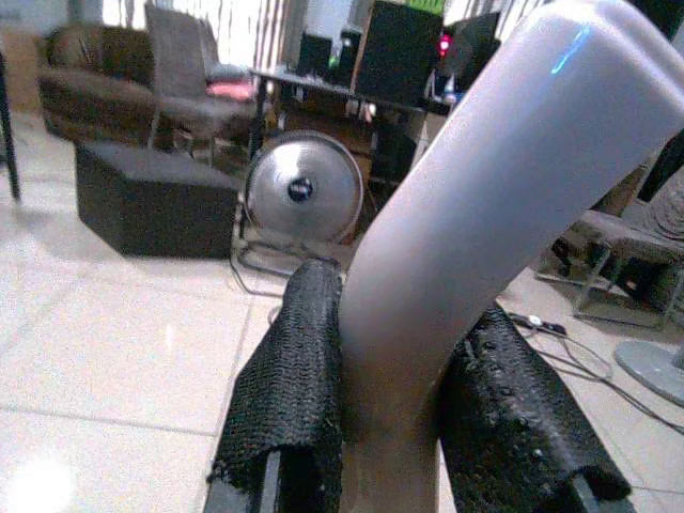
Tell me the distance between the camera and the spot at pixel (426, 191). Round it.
6 cm
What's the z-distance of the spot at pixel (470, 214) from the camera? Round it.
6 cm
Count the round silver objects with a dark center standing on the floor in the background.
There is one round silver object with a dark center.
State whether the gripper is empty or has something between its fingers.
The gripper has a pale, smooth, bent object between its fingers.
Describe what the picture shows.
A gripper with black textured fingers is around a pale, smooth, bent object in a room with a tiled floor, a desk, chairs, a brown sofa, a dark box-like block and a round silver object.
